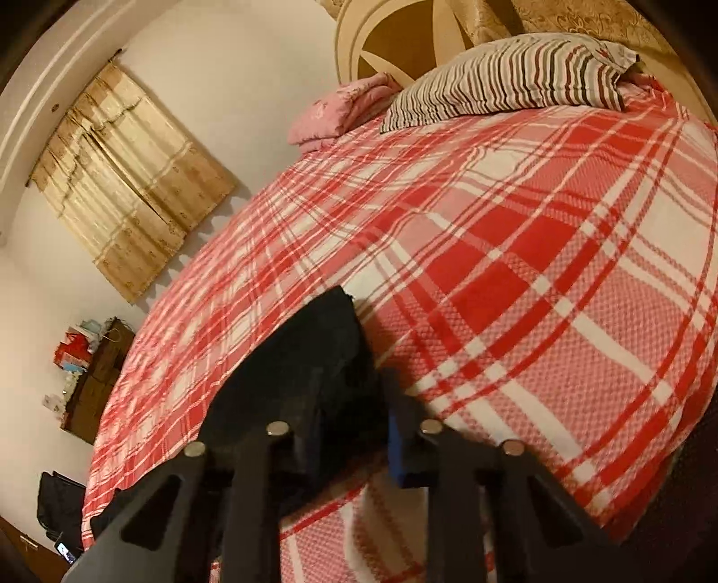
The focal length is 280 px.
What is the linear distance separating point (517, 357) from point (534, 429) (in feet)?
0.103

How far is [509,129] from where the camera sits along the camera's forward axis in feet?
0.797

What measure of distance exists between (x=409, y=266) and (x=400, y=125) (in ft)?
1.909

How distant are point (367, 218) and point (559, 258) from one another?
0.266m

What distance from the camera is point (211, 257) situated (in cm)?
96.8

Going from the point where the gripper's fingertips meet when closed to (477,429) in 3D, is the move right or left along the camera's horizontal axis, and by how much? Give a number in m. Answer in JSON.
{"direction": "right", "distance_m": 0.047}

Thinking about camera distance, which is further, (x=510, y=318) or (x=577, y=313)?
(x=510, y=318)

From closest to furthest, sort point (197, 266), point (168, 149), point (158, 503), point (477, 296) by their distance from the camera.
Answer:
1. point (158, 503)
2. point (477, 296)
3. point (197, 266)
4. point (168, 149)

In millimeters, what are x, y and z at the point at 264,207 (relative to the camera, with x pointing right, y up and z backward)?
(-302, 348, -890)

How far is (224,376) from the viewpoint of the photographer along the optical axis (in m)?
0.322

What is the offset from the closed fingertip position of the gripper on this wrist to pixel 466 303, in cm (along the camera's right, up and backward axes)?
(5.8, 3.8, -0.2)

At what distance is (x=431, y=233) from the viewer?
0.198m

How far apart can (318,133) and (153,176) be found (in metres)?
1.677

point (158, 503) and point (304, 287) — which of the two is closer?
point (158, 503)

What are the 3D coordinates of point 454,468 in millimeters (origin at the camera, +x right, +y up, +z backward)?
(28, -43, -60)

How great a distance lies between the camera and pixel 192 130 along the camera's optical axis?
162.7 centimetres

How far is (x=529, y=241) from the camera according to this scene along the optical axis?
124 mm

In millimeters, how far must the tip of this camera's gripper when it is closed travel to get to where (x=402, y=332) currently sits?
42

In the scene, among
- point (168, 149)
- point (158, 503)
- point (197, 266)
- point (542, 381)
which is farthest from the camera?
point (168, 149)

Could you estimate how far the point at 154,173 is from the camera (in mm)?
1651

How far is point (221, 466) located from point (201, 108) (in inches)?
99.02

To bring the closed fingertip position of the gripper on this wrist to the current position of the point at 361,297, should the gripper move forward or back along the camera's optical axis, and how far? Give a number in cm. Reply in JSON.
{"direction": "forward", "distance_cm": 7.7}

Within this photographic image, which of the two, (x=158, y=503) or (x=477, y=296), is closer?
(x=158, y=503)

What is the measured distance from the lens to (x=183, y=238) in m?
1.975

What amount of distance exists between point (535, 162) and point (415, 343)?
0.179m

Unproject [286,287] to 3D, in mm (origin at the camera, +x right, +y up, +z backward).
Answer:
(-88, 26, -367)

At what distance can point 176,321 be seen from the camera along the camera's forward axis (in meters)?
0.703
